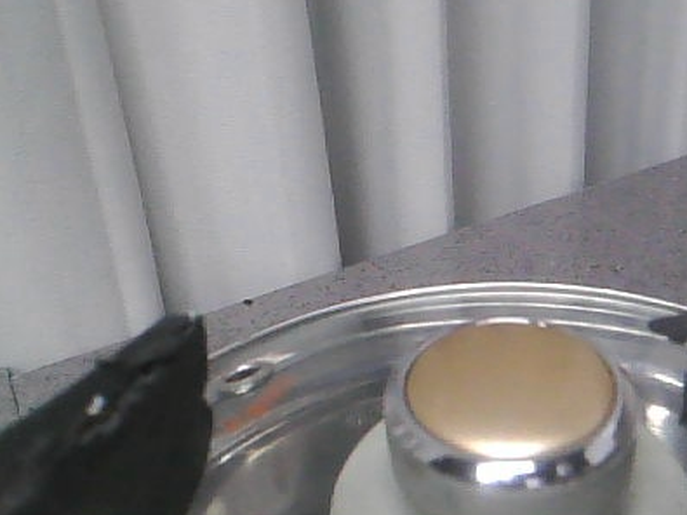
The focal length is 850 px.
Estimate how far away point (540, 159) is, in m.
0.685
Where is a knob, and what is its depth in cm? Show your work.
Pixel: (510, 437)
Endpoints: (390, 445), (633, 445)
Apparent size = 633 - 390 = 243 px
True size ≈ 4.4 cm
Distance = focal length * true size / apparent size = 850 * 4.4 / 243 = 15.4 cm
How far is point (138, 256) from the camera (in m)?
0.509
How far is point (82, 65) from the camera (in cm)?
46.6
